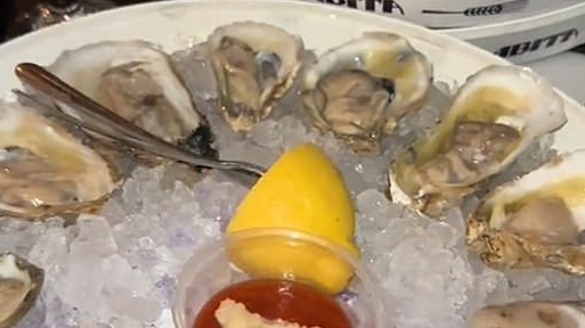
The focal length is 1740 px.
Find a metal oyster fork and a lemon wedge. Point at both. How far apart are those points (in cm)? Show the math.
Metal oyster fork: at (116, 123), depth: about 66.7 cm
Lemon wedge: at (301, 211), depth: about 62.5 cm
Offset across the image: about 7.8 cm
Depth offset = 66.7 - 62.5 = 4.2 cm
Total distance = sqrt(offset across the image^2 + depth offset^2) = sqrt(7.8^2 + 4.2^2) = 8.9 cm
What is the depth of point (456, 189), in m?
0.656
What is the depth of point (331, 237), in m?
0.625
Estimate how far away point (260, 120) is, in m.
0.690
